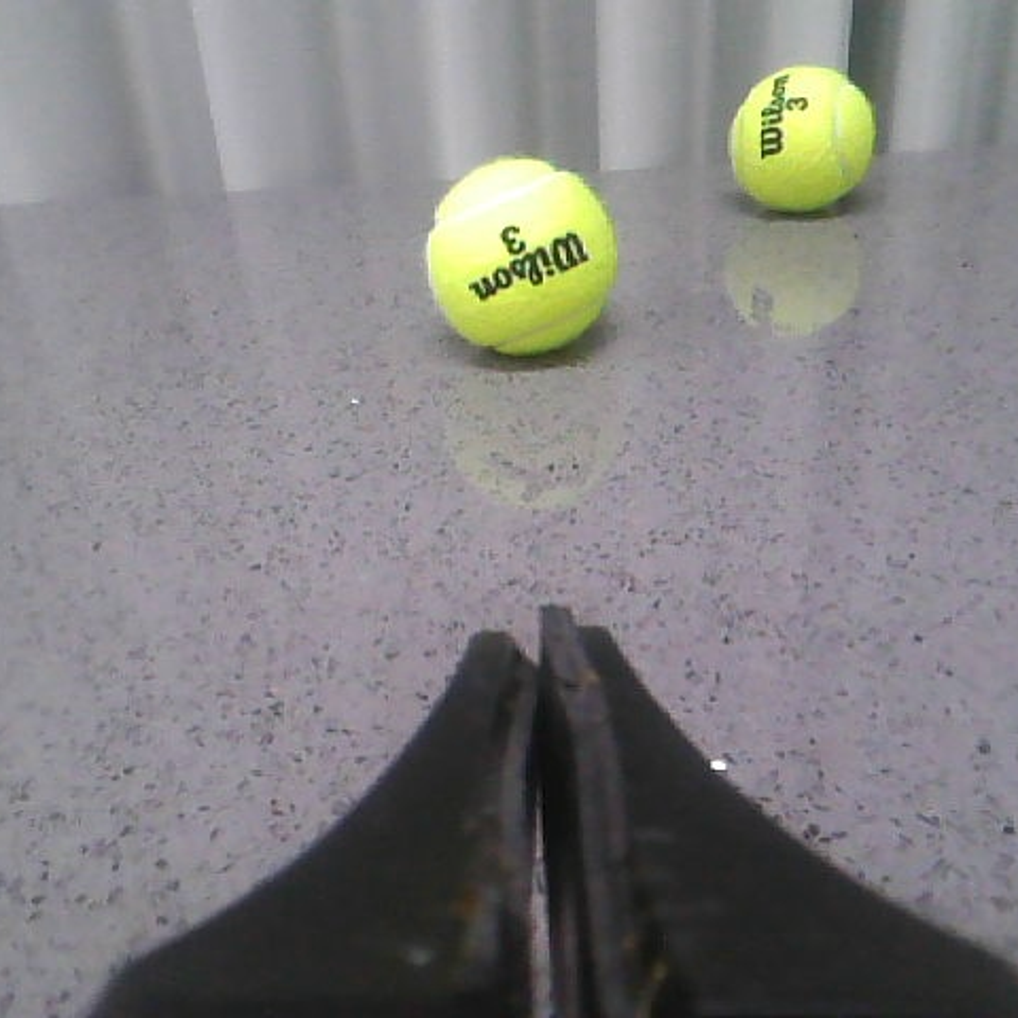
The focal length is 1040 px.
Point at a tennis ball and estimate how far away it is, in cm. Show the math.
Position in the image: (520, 238)
Edge pixels: (521, 158), (521, 355)
Size in the image = 355 - 158 = 197 px
Actual size ≈ 6.8 cm
Distance = focal length · actual size / size in the image = 1040 · 6.8 / 197 = 35.9 cm
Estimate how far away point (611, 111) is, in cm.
62.2
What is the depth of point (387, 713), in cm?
21.5
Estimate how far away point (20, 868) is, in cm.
18.7
